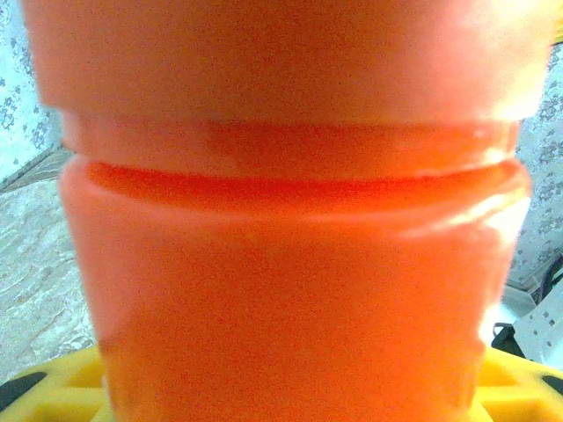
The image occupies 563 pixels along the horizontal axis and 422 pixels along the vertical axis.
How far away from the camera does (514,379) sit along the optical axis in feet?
0.21

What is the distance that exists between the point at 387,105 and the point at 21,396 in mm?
73

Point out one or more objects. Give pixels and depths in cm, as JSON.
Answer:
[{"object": "orange bottle", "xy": [290, 290], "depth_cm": 4.6}]

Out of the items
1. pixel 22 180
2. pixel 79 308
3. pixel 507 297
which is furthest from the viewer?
pixel 507 297

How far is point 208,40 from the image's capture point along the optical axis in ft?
0.13

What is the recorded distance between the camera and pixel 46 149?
597 millimetres

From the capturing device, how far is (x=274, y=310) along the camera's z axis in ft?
0.15

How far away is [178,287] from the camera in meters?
0.05

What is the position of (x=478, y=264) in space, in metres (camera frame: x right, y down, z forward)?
(0.029, 0.008, 0.051)

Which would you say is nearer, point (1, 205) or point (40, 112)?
point (1, 205)

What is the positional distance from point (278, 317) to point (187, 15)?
1.57 inches

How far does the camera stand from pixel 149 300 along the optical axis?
0.05 m

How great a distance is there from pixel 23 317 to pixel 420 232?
1.567ft

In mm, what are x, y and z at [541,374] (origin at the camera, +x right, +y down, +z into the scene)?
(49, 32, 66)

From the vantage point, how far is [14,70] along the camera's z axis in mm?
470

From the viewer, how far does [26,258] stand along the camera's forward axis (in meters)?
0.44

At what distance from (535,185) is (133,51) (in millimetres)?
784

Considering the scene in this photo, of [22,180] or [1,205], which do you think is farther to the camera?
[22,180]
